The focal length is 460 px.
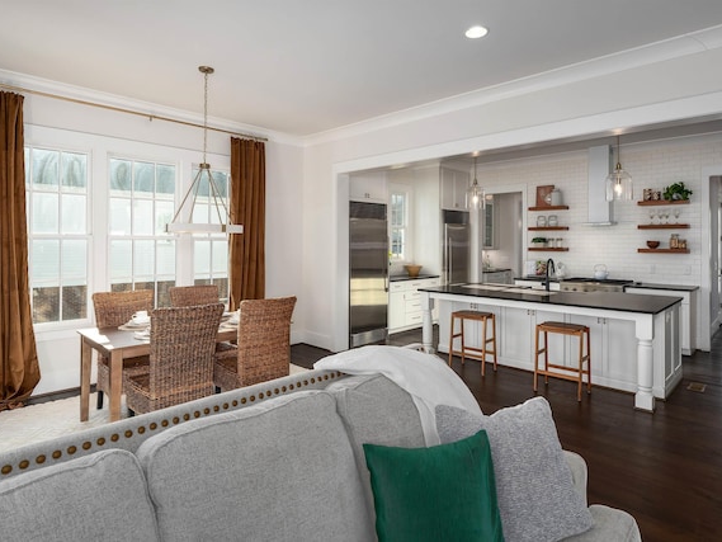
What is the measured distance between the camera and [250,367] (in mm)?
3396

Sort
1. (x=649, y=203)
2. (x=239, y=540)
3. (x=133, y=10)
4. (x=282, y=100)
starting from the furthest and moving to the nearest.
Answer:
(x=649, y=203) > (x=282, y=100) > (x=133, y=10) > (x=239, y=540)

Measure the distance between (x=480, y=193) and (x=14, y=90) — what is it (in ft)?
15.5

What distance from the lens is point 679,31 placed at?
3.06 m

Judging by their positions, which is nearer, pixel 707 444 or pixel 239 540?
pixel 239 540

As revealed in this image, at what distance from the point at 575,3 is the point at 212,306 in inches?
116

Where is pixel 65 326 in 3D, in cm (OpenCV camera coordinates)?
(-281, 53, 452)

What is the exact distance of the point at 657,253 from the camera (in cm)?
607

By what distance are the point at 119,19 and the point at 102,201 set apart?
209cm

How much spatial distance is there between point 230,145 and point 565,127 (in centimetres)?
371

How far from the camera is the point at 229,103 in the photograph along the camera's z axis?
483 cm

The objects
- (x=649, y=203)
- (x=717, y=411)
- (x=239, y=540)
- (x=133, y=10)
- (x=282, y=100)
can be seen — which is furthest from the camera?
(x=649, y=203)

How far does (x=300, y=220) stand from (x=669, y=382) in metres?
4.60

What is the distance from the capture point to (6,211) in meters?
4.00

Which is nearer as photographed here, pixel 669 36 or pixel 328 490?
pixel 328 490

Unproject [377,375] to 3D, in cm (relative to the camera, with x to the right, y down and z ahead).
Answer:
(6, 37, 166)

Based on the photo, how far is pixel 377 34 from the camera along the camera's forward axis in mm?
3224

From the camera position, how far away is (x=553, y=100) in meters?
3.89

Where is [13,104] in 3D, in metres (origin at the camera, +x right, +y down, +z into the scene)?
(-2.94, -1.41, 4.04)

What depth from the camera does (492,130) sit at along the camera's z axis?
4.28 metres

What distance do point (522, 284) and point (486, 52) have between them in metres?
3.99

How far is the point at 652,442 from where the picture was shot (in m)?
3.14

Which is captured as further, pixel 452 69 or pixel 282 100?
pixel 282 100
